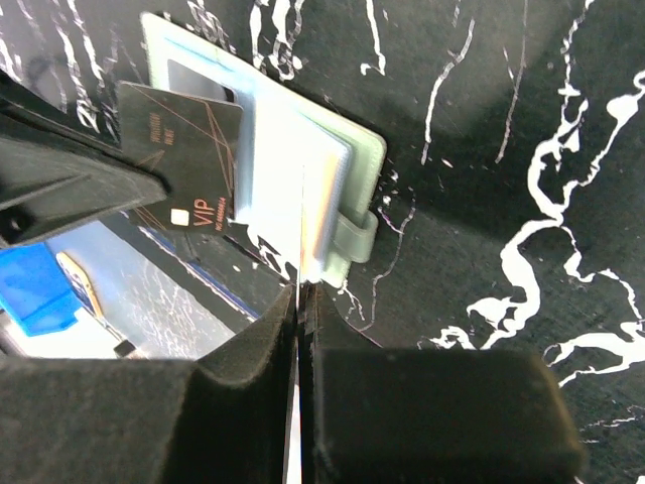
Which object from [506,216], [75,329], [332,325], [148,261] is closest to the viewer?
[332,325]

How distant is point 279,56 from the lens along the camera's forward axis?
178mm

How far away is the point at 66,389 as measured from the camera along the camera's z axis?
0.032m

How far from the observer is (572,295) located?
0.152 meters

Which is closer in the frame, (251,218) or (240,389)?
(240,389)

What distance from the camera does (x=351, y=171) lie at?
7.10 inches

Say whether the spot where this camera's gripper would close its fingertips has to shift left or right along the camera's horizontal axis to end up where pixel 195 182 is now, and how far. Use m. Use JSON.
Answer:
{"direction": "left", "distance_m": 0.059}

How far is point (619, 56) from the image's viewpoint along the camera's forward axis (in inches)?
4.24

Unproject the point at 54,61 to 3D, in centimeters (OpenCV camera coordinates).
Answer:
(-21.7, -14.9, 31.7)

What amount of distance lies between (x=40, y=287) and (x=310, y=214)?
778 mm

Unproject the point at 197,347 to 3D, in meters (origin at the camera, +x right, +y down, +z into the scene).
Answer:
(-0.160, 0.129, 0.502)

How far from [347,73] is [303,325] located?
0.110m

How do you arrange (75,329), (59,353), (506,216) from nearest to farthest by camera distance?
1. (506,216)
2. (75,329)
3. (59,353)

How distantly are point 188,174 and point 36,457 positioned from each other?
18.9 centimetres

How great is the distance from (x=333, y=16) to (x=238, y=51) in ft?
0.197

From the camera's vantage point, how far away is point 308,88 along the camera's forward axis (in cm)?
17.7

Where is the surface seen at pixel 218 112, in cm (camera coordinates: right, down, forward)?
(-4.9, -6.2, 18.3)

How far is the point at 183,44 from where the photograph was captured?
0.689 feet

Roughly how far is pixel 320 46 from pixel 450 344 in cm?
15.7

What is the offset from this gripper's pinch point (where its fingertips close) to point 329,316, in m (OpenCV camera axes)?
(0.010, 0.002, -0.042)

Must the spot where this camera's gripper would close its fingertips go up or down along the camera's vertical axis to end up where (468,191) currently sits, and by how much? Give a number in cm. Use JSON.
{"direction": "up", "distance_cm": 3.8}

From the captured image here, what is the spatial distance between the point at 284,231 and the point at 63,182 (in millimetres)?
113

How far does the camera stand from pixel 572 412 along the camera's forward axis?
0.182 m

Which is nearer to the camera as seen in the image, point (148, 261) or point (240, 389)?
point (240, 389)

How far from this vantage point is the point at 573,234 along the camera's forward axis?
140 mm

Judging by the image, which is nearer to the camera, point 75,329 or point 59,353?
point 75,329

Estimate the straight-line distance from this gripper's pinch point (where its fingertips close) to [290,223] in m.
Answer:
0.080
